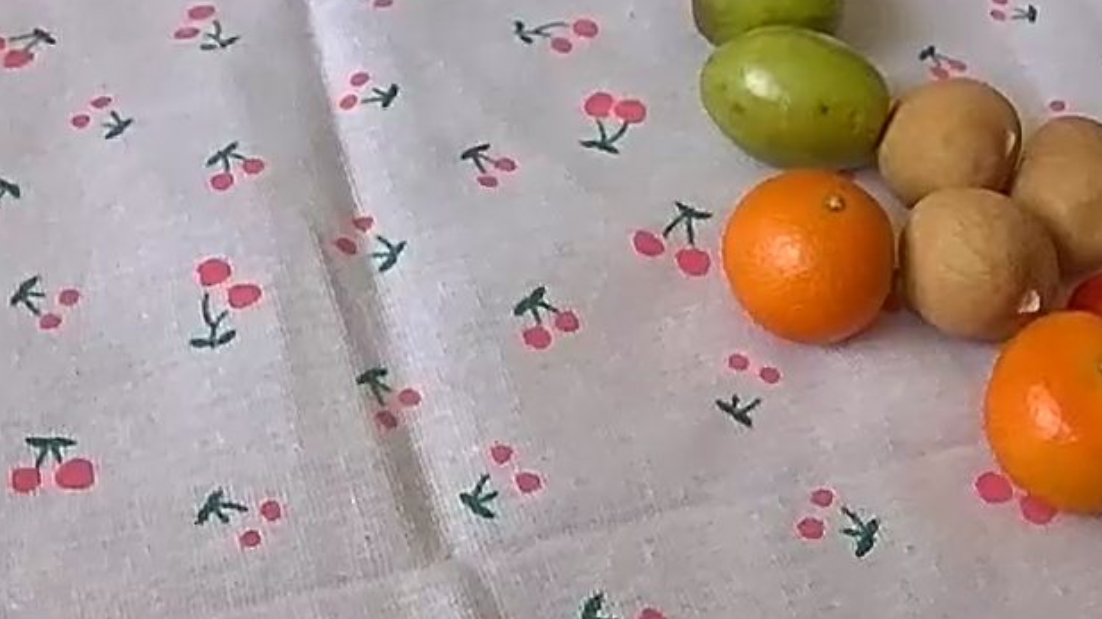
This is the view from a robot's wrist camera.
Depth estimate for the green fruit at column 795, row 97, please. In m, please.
0.233 meters
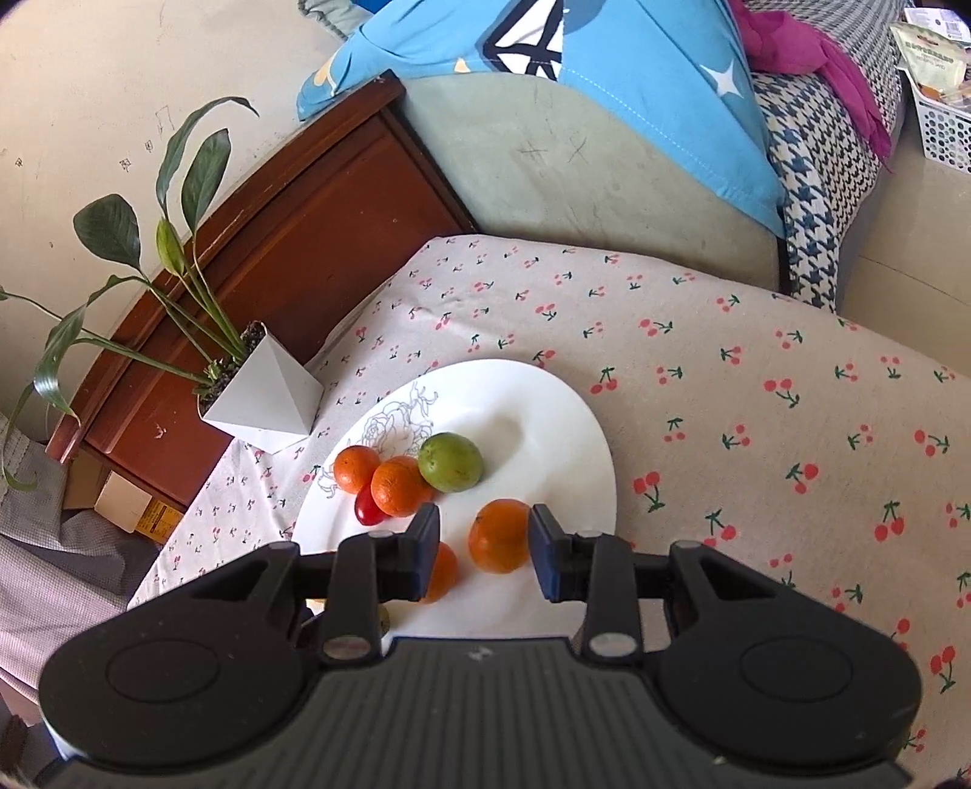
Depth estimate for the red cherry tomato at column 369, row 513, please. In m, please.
0.242 meters
